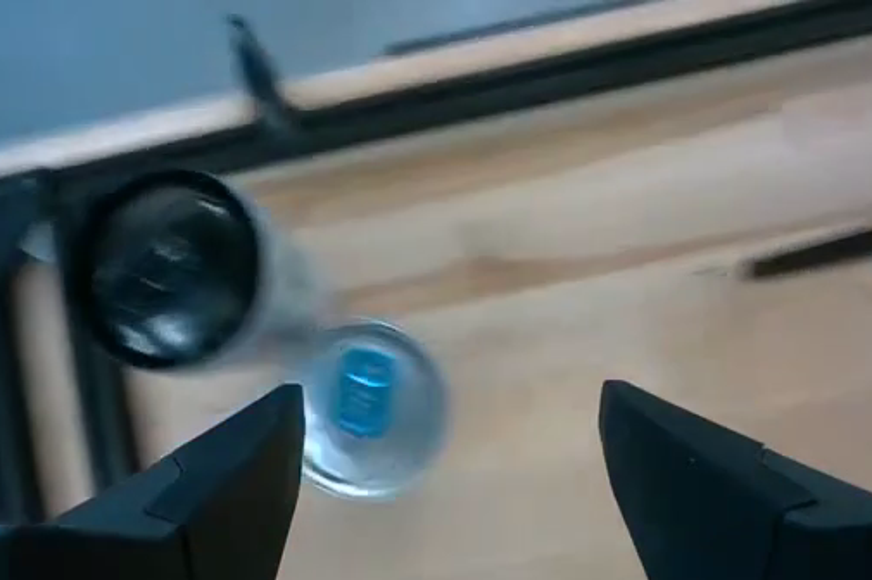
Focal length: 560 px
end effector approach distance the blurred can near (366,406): 5.6cm
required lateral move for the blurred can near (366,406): left
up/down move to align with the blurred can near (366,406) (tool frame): 3.0cm down
